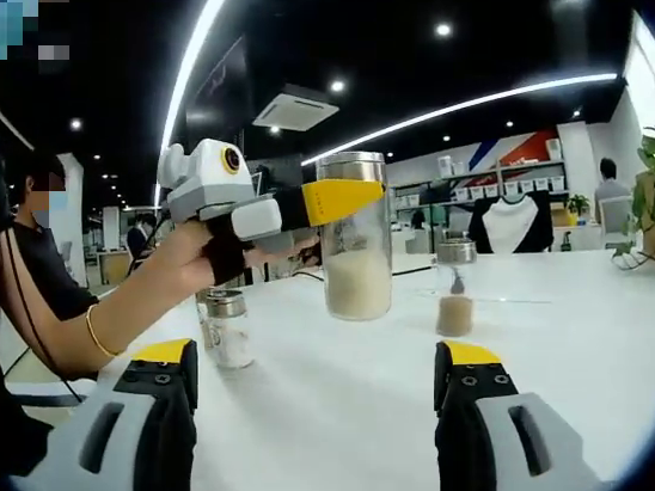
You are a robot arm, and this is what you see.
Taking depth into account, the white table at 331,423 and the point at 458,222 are 5.09 metres apart.
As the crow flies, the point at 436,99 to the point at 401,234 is 2.32 metres.
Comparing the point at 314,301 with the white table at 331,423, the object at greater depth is the point at 314,301.
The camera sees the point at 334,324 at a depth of 0.40 metres.
